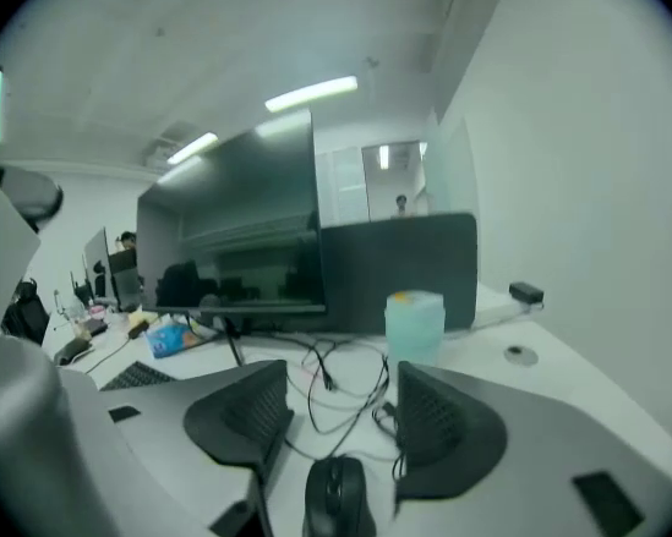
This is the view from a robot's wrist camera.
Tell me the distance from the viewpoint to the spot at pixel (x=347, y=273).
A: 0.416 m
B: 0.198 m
A
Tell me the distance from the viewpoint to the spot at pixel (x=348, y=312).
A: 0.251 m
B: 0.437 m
B
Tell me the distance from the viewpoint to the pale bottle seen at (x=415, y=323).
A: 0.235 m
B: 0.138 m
A
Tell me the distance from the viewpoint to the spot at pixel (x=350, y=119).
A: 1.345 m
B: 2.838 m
B
